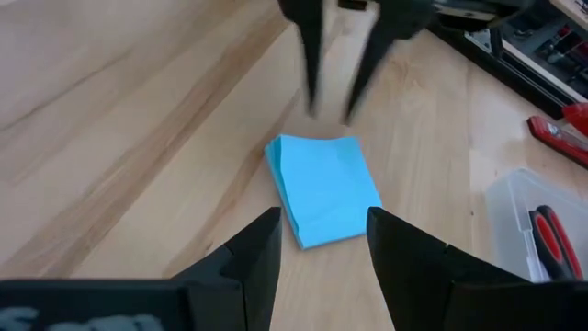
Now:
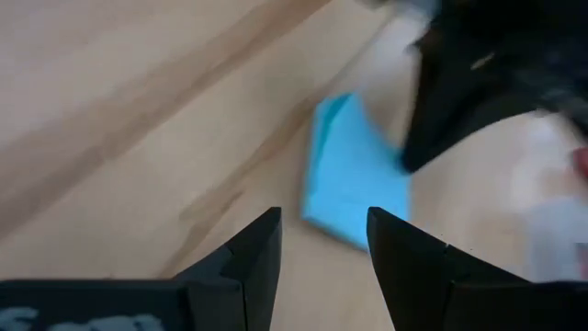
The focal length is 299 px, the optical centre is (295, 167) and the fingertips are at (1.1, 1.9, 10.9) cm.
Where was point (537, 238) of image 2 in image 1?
[498, 216]
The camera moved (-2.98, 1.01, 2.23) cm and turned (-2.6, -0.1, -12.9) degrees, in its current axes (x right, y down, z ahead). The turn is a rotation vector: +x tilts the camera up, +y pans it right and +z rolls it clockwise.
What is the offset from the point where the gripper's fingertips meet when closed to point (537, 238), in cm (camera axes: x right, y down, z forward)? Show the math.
Match in image 1: (498, 216)
Lens distortion: small
With the camera's turn undone = (498, 216) rotated by (2.6, 0.1, 12.9) degrees = (482, 246)
Parallax in x = 482 - 537 = -55 px
Pixels from centre = 482 - 295 = 187 px
Depth = (focal length * move right - pixels from centre * move ahead) / parallax = (299 * (-2.98) - 187 * 2.23) / (-55) = (-891.02 - 417.01) / (-55) = -1308.03 / (-55) = 23.8 cm
Right of the camera ~ 19.5 cm
Down from the camera ~ 5.7 cm
From the fingertips = (right, down, depth) - fingertips = (19.5, 5.7, 23.8) - (1.1, 1.9, 10.9) = (18.4, 3.8, 12.9) cm
Would the fingertips close on that exact spot? no
